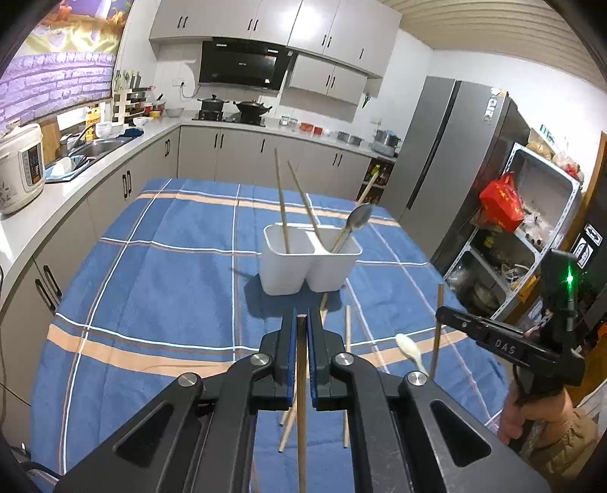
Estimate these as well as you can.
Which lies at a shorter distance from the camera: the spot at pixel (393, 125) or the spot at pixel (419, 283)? spot at pixel (419, 283)
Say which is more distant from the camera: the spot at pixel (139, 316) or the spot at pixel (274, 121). spot at pixel (274, 121)
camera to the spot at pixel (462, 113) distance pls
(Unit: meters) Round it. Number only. 1.18
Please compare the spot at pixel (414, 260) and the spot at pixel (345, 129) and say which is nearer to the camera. spot at pixel (414, 260)
